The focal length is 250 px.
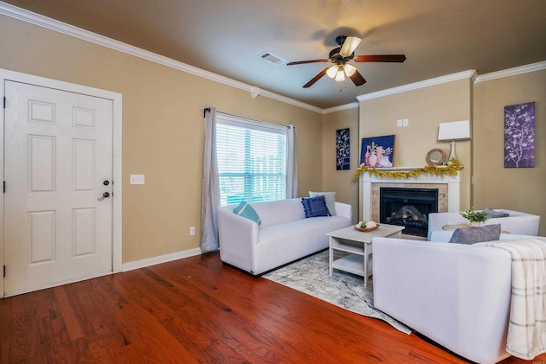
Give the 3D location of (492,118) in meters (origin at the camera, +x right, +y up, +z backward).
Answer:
(3.42, 0.98, -3.90)

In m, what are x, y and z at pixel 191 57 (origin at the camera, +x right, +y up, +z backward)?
(-1.08, 1.66, -3.35)

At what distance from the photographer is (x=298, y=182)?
17.8 ft

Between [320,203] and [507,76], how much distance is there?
3387 millimetres

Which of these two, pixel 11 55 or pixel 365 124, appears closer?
pixel 11 55

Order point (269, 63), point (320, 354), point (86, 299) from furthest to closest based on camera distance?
point (269, 63) > point (86, 299) > point (320, 354)

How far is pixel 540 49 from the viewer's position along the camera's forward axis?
10.2ft

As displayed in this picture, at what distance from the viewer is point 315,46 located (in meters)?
3.06

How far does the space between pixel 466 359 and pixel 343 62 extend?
2760 mm

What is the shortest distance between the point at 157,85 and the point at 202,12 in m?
1.30

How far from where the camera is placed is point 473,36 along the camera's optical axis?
2.83 metres

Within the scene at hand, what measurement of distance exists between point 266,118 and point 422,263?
373 cm

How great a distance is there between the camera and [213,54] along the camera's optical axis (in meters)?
3.25

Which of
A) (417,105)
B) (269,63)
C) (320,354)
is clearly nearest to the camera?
(320,354)

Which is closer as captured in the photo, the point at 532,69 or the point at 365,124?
the point at 532,69

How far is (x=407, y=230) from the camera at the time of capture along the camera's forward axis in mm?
4557

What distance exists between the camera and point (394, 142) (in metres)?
4.56

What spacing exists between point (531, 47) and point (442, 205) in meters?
2.30

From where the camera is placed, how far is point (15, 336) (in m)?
1.81

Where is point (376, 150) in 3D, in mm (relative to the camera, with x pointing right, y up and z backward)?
(1957, 604, -4734)

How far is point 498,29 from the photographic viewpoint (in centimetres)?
269

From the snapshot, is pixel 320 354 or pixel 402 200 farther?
pixel 402 200

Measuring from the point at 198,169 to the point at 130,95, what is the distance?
1.29 meters
